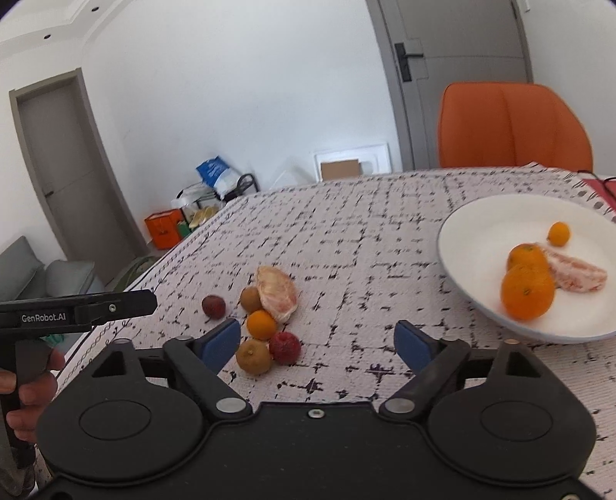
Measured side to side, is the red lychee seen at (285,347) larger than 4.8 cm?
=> No.
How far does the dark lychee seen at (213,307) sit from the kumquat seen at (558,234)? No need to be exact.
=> roughly 35 cm
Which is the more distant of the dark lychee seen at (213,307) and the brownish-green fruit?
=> The dark lychee is farther.
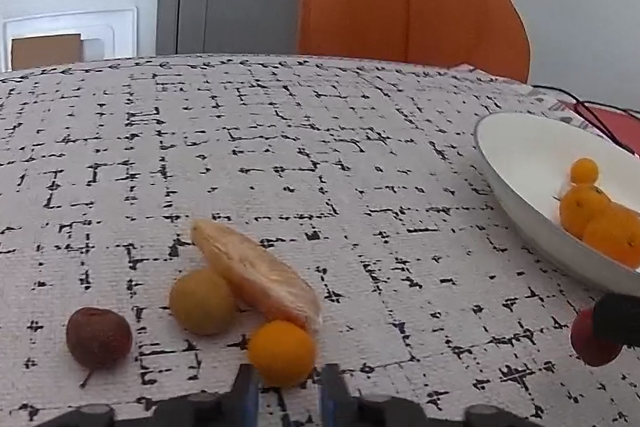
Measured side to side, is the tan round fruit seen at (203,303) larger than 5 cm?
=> No.
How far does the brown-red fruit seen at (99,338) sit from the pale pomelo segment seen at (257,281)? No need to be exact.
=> roughly 6 cm
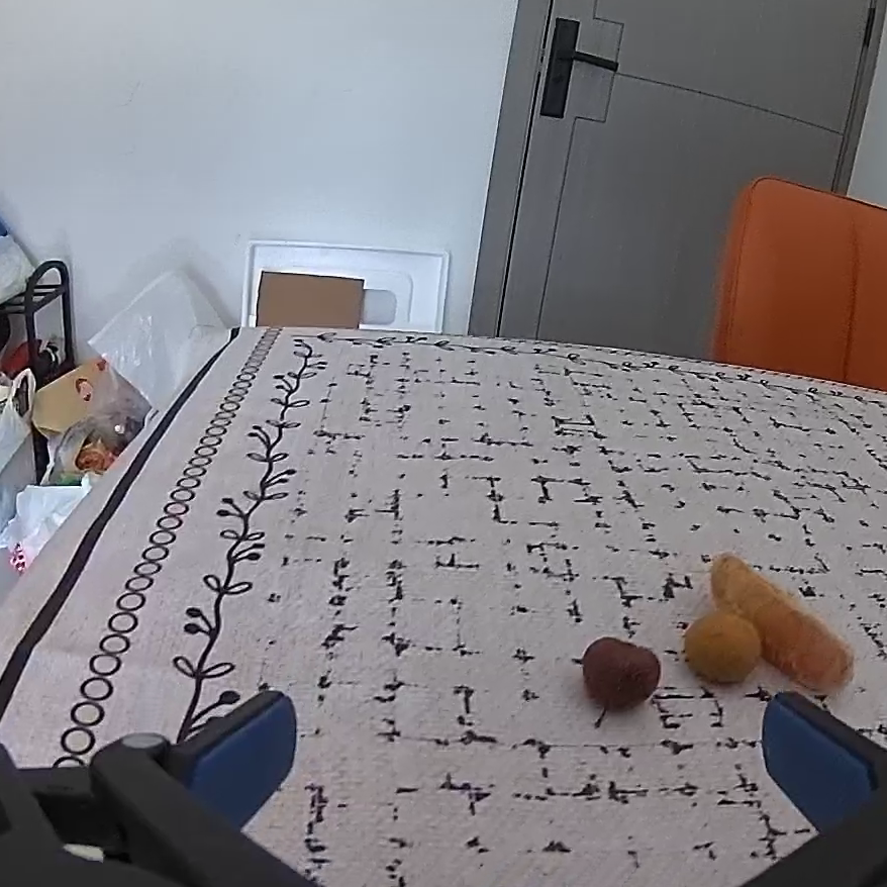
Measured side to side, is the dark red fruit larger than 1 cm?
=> Yes.
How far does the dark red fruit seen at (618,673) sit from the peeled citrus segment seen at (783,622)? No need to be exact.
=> roughly 7 cm
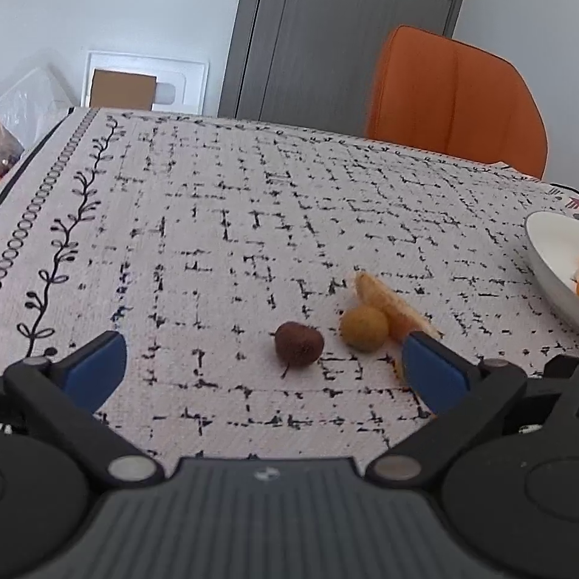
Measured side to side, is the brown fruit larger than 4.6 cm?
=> No.
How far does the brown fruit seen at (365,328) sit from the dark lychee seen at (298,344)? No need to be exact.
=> roughly 4 cm
